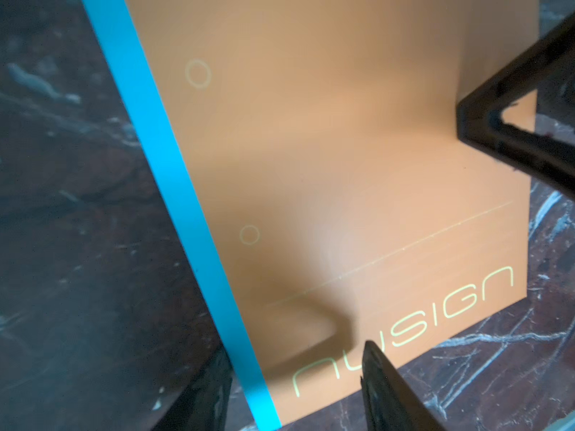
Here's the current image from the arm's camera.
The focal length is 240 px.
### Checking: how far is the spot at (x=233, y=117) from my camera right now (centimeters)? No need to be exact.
approximately 8 centimeters

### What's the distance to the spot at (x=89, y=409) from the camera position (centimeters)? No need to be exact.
approximately 9 centimeters

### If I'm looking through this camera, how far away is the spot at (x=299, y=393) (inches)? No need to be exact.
approximately 4 inches

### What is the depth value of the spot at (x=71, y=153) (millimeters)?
approximately 72 millimeters

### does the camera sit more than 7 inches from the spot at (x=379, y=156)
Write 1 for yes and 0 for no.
0

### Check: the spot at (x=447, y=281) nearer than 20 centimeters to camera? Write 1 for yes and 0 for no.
1

